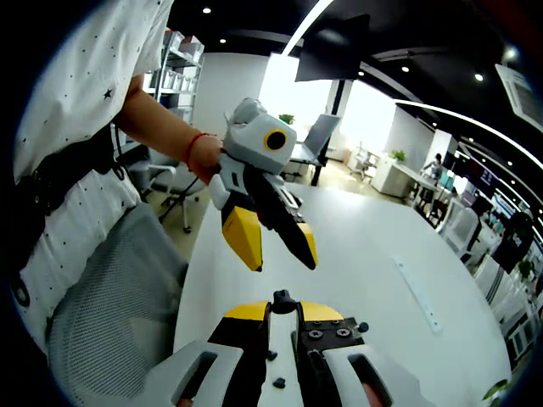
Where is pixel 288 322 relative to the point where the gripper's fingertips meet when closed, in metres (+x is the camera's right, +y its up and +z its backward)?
(0.010, -0.126, -0.156)

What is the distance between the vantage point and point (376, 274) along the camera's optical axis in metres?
0.42

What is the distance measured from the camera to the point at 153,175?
1.21m

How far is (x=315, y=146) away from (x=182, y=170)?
124.0 centimetres

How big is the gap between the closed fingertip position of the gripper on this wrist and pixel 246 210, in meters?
0.07

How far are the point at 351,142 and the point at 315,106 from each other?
1.49 meters

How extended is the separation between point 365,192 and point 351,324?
3568 millimetres

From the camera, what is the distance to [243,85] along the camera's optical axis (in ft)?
10.41

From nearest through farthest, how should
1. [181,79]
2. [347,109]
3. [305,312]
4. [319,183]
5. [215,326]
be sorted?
1. [305,312]
2. [215,326]
3. [181,79]
4. [319,183]
5. [347,109]

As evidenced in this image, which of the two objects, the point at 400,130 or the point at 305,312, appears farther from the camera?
the point at 400,130

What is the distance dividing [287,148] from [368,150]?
4520 millimetres

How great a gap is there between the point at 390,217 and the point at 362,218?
21.8 cm

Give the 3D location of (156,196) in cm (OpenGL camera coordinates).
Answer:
(-137.4, 23.4, -165.6)

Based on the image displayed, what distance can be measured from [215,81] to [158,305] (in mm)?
4416

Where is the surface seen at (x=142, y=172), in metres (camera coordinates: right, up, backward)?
(-1.330, 0.432, -1.324)

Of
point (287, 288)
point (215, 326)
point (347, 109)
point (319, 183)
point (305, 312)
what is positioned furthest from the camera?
point (347, 109)

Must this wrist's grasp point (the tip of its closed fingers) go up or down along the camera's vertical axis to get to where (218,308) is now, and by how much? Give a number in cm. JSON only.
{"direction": "down", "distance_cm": 9.8}

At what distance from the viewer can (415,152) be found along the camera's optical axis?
14.933 feet

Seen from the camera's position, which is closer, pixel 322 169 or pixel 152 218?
pixel 152 218

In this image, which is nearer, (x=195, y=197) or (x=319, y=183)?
(x=195, y=197)

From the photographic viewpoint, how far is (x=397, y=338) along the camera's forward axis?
26.2cm

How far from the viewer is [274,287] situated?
0.34m

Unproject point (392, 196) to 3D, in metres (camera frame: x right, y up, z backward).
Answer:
(2.666, 0.498, -3.666)

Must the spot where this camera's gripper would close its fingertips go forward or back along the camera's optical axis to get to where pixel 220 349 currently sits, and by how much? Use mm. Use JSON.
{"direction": "back", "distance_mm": 75}

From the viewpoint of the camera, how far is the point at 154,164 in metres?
1.15

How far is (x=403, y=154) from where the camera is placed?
345.1 cm

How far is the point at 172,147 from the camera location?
0.859 ft
